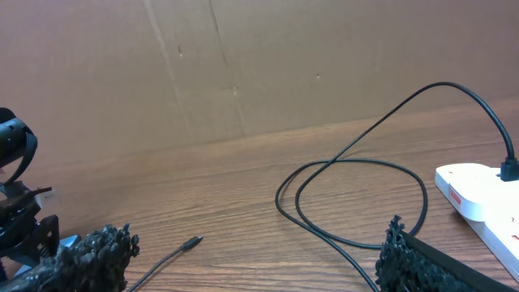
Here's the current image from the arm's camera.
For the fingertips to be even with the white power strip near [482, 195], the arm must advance 14.3 cm.
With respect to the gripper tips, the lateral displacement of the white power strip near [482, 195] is 22.1 cm right.
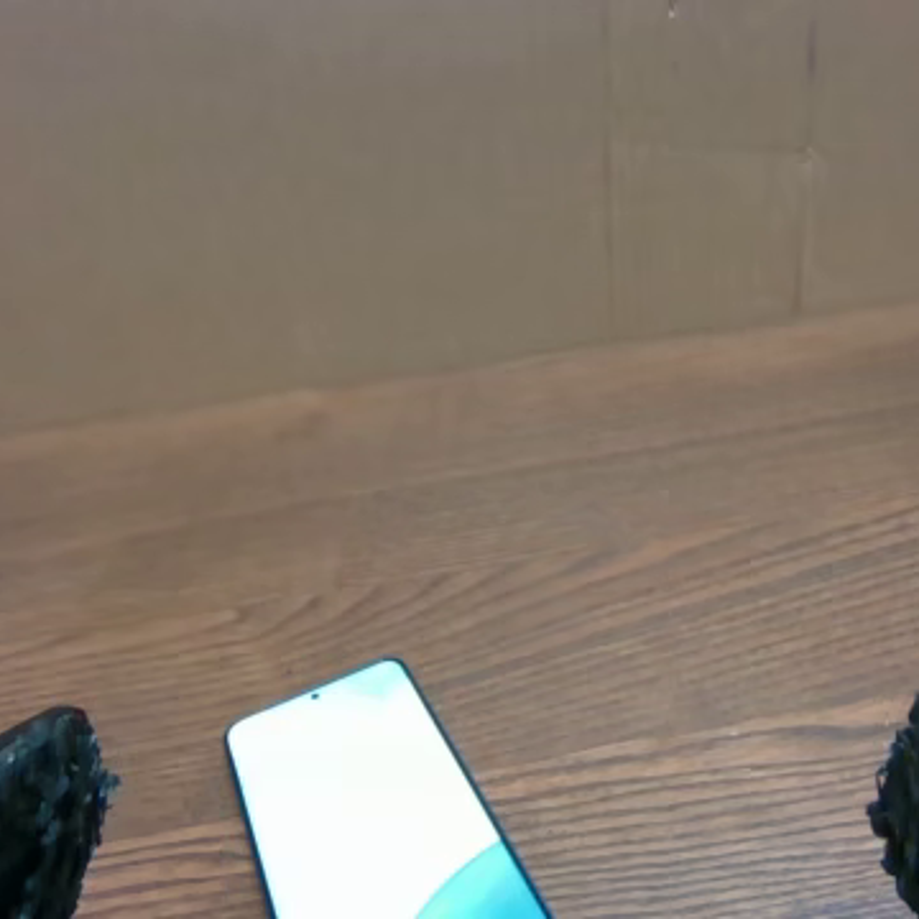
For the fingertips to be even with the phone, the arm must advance 12.0 cm.
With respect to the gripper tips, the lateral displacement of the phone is 4.2 cm left.
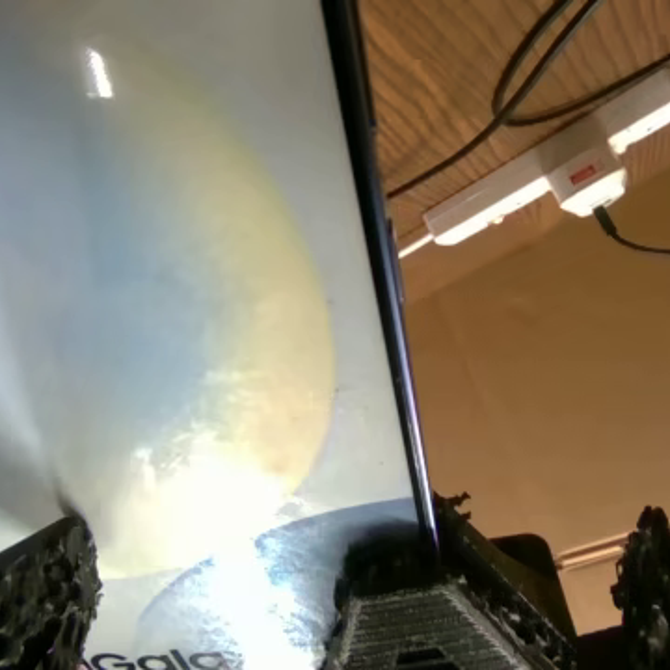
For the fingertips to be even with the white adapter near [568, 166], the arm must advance 37.2 cm.
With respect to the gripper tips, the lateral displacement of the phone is 3.2 cm left.
